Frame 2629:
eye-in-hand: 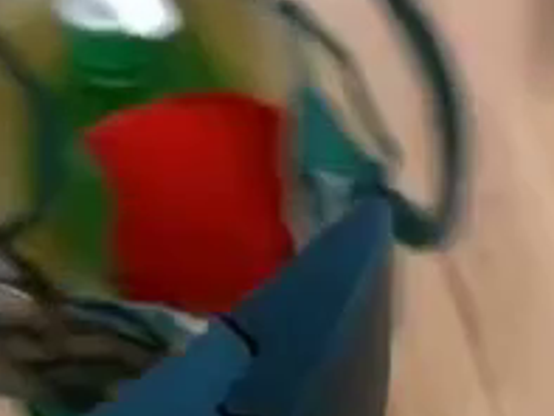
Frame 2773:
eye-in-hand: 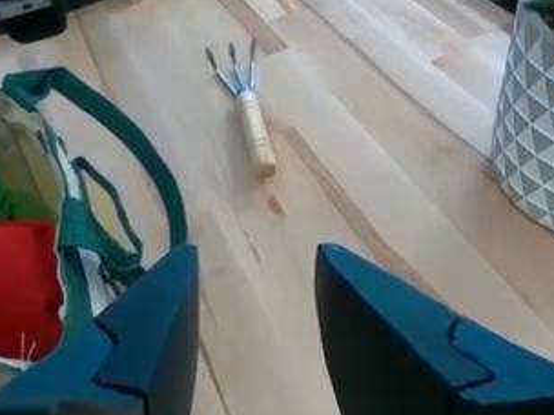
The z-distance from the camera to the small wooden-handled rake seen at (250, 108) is 45.5 cm.
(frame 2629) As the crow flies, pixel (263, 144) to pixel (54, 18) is 10.3 cm.
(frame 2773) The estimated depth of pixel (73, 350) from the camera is 6.6 cm.
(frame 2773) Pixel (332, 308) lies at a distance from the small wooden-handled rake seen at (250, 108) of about 37.1 cm.
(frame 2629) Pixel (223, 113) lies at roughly 25.7 cm from the camera.
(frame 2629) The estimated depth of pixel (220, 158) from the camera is 24.7 cm.
